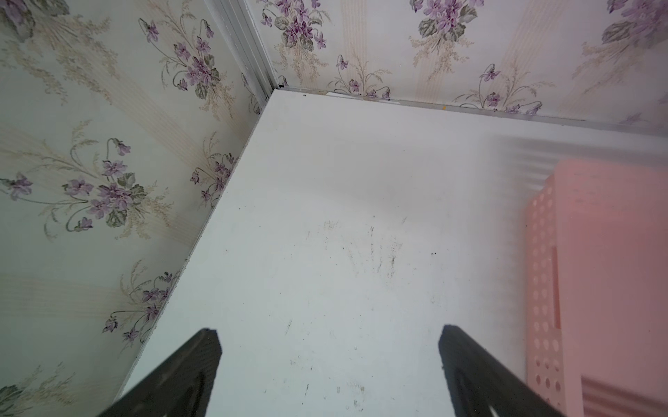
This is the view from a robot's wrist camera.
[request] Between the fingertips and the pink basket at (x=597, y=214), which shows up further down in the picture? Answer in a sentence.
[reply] In the picture, the fingertips appear further down.
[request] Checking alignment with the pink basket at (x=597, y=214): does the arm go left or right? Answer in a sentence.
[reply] The lateral correction needed for the pink basket at (x=597, y=214) is to the right.
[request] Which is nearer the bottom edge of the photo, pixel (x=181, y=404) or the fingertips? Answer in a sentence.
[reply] Pixel (x=181, y=404) is nearer the bottom of the photo than the fingertips.
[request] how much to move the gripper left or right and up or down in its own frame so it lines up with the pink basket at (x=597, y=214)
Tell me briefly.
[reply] You'd move 32.0 centimeters to the right and 4.8 centimeters down.
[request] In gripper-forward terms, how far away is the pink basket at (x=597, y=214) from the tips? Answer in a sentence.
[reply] Ignoring sideways offset, the pink basket at (x=597, y=214) is ahead of the fingertips along the gripper's pointing direction by 18.3 centimeters.
